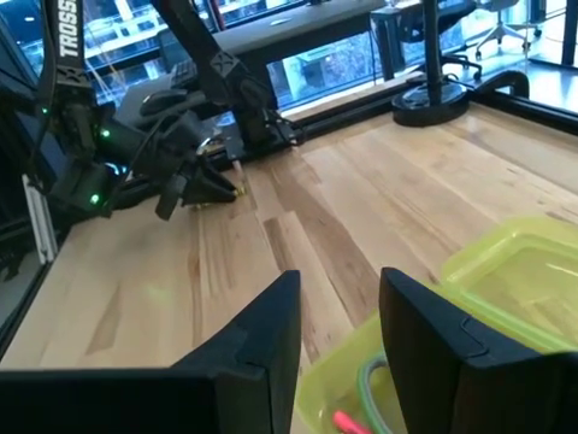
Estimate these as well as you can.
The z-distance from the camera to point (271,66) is 0.96 m.
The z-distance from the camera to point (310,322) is 0.34 m.
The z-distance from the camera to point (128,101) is 1.13 m.
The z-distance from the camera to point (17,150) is 0.61 m.
